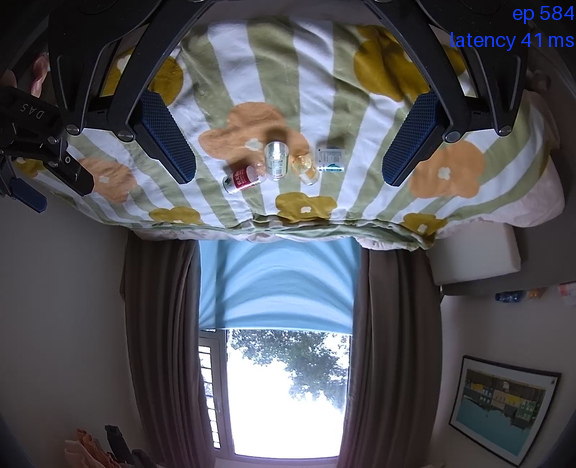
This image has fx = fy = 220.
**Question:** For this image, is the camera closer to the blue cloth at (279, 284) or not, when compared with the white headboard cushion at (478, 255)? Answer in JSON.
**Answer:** {"value": false}

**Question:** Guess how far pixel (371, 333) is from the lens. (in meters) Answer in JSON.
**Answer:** {"value_m": 1.15}

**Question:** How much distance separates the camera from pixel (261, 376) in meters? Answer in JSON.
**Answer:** {"value_m": 1.34}

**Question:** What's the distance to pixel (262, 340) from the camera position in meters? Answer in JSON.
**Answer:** {"value_m": 1.40}

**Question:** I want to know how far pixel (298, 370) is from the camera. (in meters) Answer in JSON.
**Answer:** {"value_m": 1.34}

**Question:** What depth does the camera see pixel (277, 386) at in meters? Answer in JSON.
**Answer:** {"value_m": 1.32}

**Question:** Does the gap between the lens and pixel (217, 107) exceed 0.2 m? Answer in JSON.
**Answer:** {"value": true}

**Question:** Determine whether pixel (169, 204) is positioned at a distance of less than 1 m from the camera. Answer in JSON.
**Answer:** {"value": true}

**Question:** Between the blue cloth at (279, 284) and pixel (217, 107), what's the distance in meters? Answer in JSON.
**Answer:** {"value_m": 1.18}

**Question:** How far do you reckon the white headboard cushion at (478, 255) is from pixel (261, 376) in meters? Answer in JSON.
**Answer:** {"value_m": 1.50}

